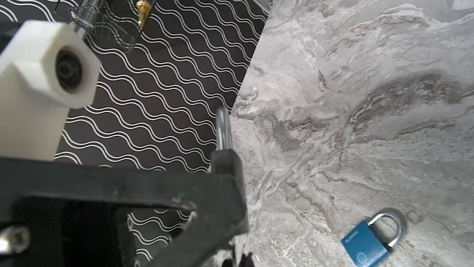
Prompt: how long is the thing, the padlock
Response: 2.6 inches

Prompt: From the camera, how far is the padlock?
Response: 9.5 inches

